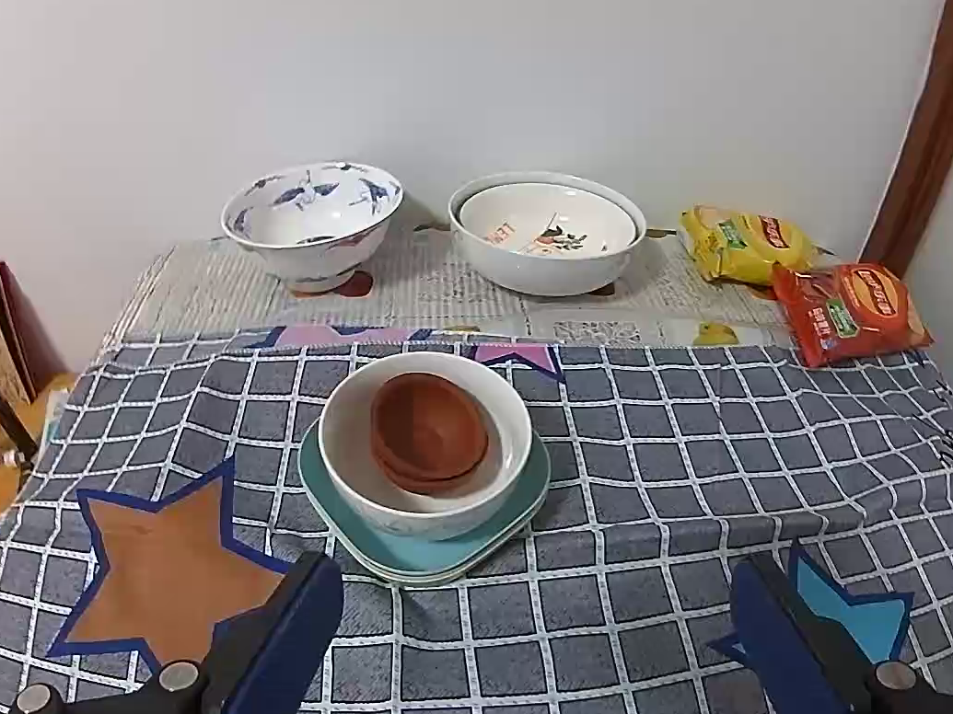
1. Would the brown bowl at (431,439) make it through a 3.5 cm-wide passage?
No
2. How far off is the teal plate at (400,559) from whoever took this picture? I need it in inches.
Approximately 12.1 in
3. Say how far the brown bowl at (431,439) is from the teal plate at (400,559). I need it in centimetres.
Approximately 7.6 cm
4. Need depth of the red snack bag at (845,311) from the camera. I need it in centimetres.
Approximately 50.8 cm
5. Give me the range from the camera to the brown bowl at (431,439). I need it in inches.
Approximately 13.4 in
